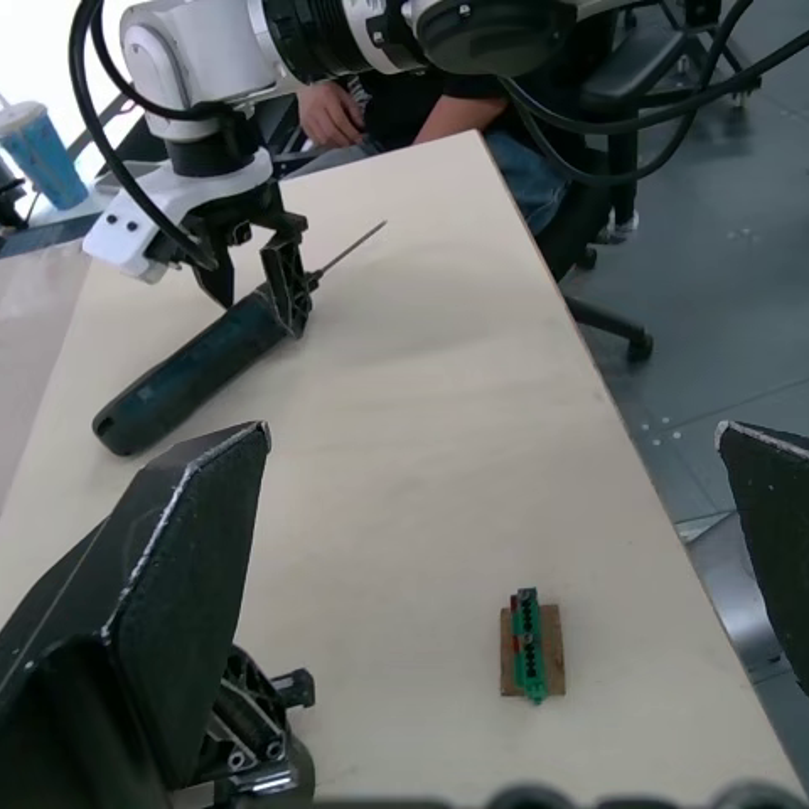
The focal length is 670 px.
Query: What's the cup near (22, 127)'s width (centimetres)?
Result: Roughly 7.3cm.
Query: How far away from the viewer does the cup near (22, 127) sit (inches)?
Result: It's 38.3in away.
